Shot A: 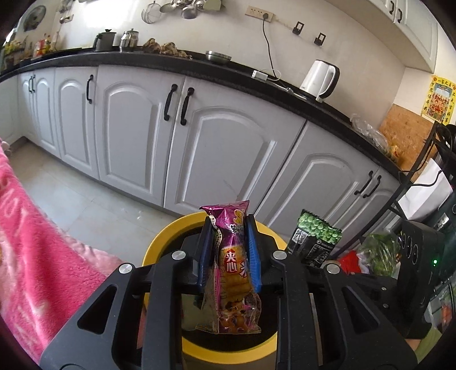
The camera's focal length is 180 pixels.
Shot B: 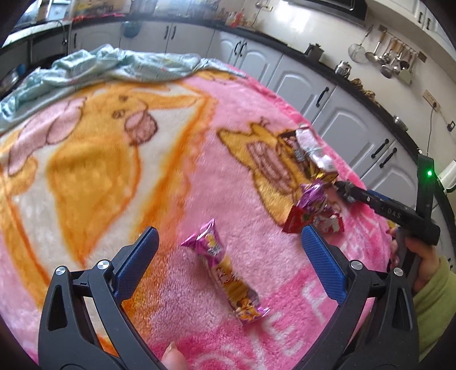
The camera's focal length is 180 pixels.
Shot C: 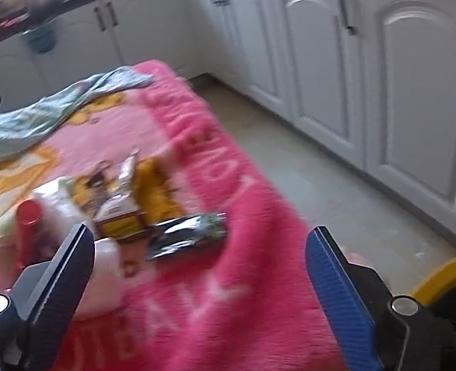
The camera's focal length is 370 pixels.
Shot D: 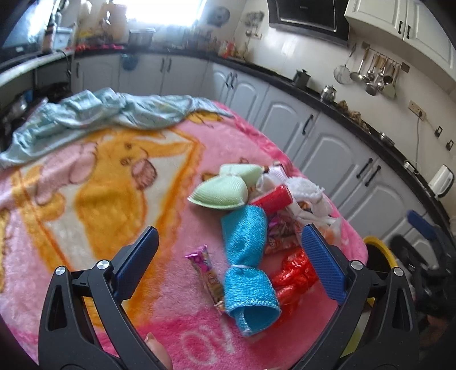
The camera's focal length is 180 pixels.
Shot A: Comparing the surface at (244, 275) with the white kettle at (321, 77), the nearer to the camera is the surface at (244, 275).
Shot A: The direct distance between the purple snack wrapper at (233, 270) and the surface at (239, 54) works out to 106.7 cm.
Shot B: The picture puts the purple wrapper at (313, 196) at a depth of 18.2 cm.
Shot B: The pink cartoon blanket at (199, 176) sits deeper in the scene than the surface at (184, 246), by 6.3 cm.
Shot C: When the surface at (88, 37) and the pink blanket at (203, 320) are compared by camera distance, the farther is the surface at (88, 37).
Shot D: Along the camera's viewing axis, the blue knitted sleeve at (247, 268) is 17.9 cm out.
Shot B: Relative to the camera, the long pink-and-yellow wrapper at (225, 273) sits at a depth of 11.4 cm.
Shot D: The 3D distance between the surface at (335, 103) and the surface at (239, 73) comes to 77.5 cm.
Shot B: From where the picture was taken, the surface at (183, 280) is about 11.6 cm away.
